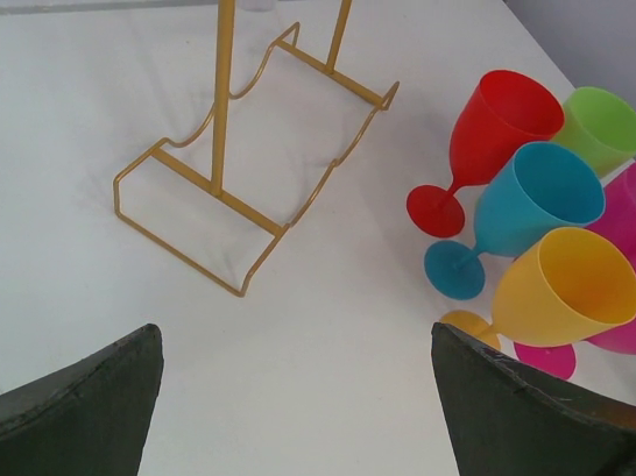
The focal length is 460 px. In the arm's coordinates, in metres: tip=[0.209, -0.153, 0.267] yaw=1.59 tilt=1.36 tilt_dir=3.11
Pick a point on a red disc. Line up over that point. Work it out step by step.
Red disc: pixel (440, 220)
Where the gripper would land: (229, 442)
Offset right in the image ≈ 0.231 m
Offset up in the image ≈ 0.254 m
Image right, in the arm's axes = (cos(yaw), sin(yaw)) = (cos(1.59), sin(1.59)) = (-0.019, 1.000)
Image up, in the arm's axes = (-sin(yaw), cos(yaw)) = (-1.000, -0.019)
Move = offset right × image right + offset up × image up = 0.231 × (-0.019, 1.000) + 0.254 × (-1.000, -0.019) = (-0.258, 0.226) m
Target = tip + move = (0.209, -0.153) + (-0.258, 0.226) = (-0.049, 0.073) m
Distance to move = √((-0.258)² + 0.226²) = 0.343 m
Lined up before moving (within 0.02 m)? 0.343 ≥ 0.02, so no
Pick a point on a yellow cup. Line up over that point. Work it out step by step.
Yellow cup: pixel (572, 288)
Where the gripper would land: (229, 442)
Offset right in the image ≈ 0.267 m
Offset up in the image ≈ 0.112 m
Image right, in the arm's axes = (cos(yaw), sin(yaw)) = (cos(1.59), sin(1.59)) = (-0.019, 1.000)
Image up, in the arm's axes = (-sin(yaw), cos(yaw)) = (-1.000, -0.019)
Move = offset right × image right + offset up × image up = 0.267 × (-0.019, 1.000) + 0.112 × (-1.000, -0.019) = (-0.117, 0.265) m
Target = tip + move = (0.209, -0.153) + (-0.117, 0.265) = (0.092, 0.112) m
Distance to move = √((-0.117)² + 0.265²) = 0.290 m
Lined up before moving (within 0.02 m)? 0.290 ≥ 0.02, so no
